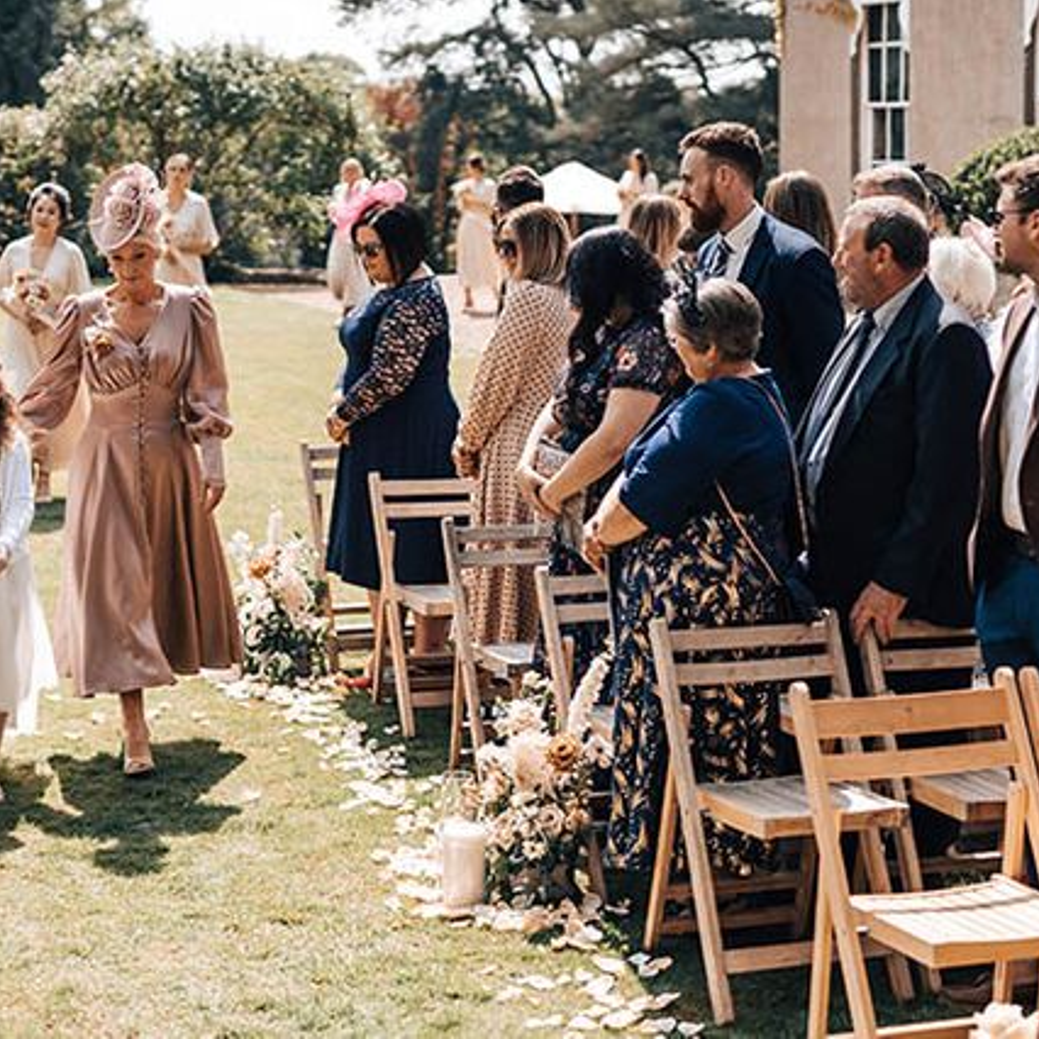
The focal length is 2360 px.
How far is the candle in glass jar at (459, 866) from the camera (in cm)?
739.1
